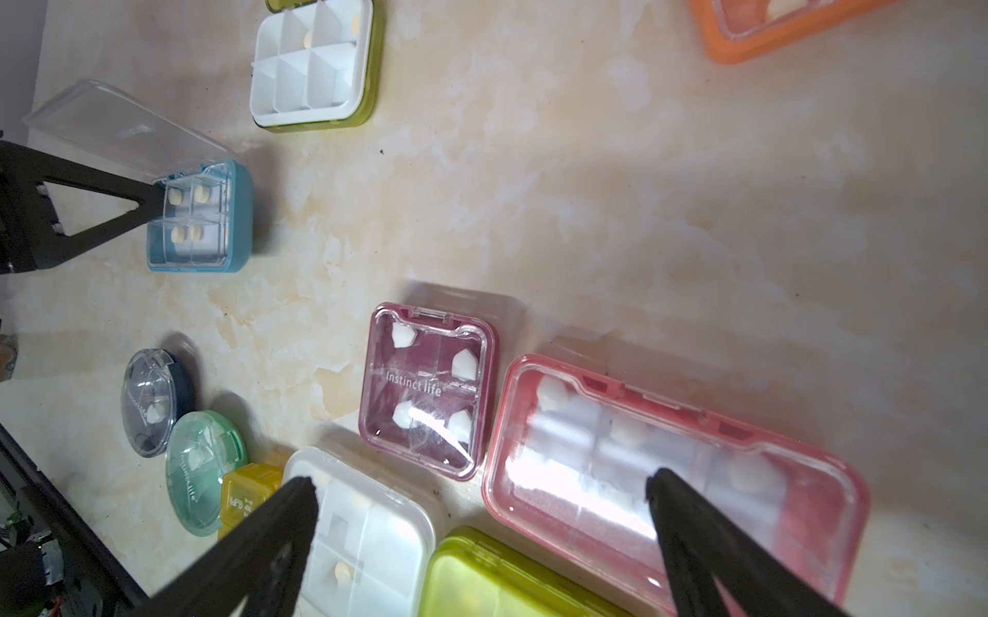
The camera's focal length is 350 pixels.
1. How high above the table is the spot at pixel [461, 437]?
about 18mm
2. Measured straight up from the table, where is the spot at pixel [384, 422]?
about 19mm
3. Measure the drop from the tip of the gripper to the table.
about 72mm
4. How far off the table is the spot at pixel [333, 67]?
about 15mm
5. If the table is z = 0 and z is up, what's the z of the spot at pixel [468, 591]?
about 21mm
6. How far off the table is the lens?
about 162mm
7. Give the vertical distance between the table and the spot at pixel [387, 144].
about 0mm
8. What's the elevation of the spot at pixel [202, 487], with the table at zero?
about 19mm
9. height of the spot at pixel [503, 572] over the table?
about 17mm
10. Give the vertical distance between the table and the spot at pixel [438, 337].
about 17mm
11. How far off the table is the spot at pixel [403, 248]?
about 0mm
